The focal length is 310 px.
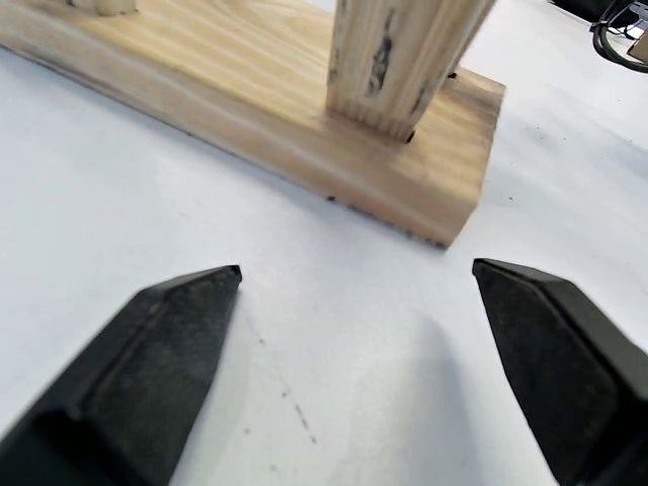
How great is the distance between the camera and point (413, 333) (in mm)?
106

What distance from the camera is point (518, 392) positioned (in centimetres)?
7.4

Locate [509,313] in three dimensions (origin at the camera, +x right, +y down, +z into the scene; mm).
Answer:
(42, 14, 78)

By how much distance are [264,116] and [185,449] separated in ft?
0.366

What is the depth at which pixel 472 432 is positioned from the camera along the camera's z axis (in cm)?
9.1

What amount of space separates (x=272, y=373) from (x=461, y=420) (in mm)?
58

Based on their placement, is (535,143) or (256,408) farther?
(535,143)

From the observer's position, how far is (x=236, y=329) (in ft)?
0.307

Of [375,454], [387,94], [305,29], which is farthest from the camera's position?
[305,29]

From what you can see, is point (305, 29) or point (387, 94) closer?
point (387, 94)

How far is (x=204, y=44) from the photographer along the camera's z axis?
0.451 ft

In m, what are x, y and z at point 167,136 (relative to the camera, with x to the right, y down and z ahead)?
(-0.077, -0.054, 0.134)

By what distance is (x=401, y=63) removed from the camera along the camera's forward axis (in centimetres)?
10.4

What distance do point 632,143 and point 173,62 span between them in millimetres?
349

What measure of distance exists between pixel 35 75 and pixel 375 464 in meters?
0.210

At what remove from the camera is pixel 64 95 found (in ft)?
0.439

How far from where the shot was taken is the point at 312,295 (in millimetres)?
106

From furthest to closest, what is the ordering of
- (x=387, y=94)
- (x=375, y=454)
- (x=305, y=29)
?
(x=305, y=29), (x=387, y=94), (x=375, y=454)

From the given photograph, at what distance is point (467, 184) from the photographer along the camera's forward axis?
0.391 ft

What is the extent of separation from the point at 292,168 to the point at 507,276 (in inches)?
3.65

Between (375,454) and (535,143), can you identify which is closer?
(375,454)

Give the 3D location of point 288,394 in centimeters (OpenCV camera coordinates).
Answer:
(-1.5, 3.8, 8.6)
